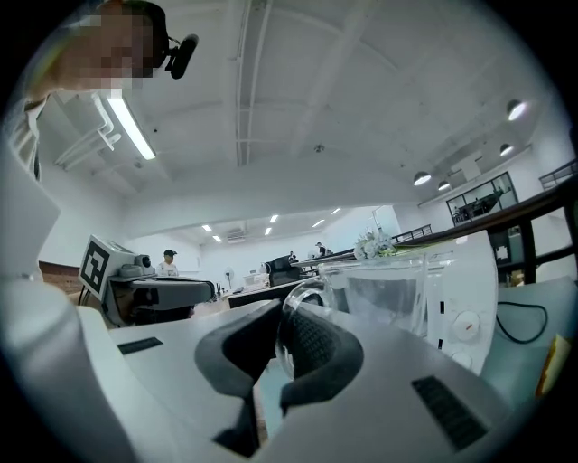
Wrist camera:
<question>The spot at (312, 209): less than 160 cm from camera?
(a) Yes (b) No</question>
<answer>b</answer>
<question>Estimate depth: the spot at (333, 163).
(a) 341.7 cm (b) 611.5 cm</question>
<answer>a</answer>
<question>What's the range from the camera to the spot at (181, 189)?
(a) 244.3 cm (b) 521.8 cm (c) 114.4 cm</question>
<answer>a</answer>
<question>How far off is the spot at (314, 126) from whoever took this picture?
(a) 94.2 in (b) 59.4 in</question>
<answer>a</answer>
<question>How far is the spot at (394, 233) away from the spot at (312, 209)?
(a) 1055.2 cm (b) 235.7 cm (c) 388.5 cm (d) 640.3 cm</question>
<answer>c</answer>
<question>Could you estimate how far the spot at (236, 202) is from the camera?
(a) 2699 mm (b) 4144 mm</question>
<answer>a</answer>
